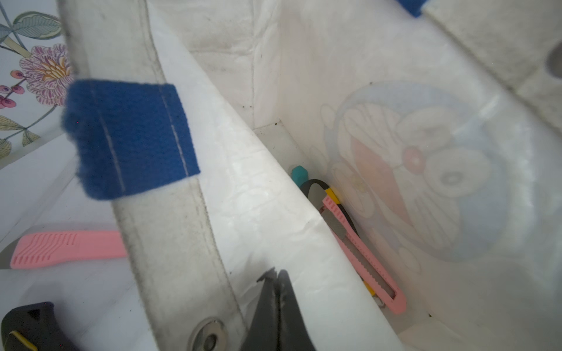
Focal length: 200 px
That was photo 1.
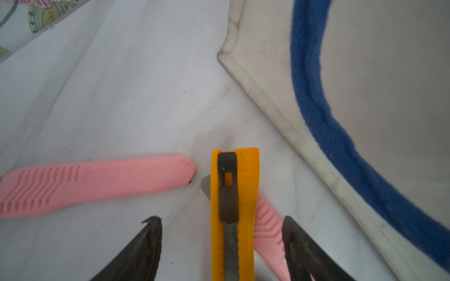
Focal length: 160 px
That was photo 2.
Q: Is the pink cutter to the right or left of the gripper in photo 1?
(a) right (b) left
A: (a) right
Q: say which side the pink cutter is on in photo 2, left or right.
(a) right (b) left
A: (b) left
